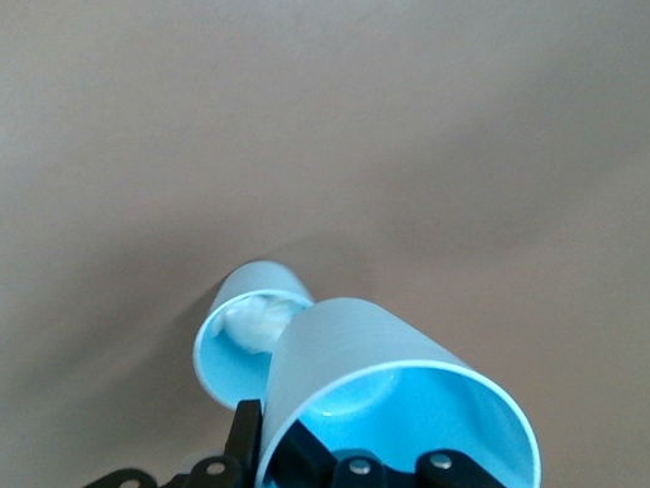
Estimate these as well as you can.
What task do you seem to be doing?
Moving a cup, perhaps to pour or stack
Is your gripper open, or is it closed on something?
Closed on something
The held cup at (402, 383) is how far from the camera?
It's about 20.7 centimeters away.
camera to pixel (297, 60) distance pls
Pixel (297, 60) sits about 30.1 centimeters away.
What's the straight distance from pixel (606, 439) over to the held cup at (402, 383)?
~31.5 centimeters
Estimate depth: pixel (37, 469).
About 34.9 centimeters.
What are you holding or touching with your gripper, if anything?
I'm gripping a light blue cup by its rim, with part of the gripper inside it.
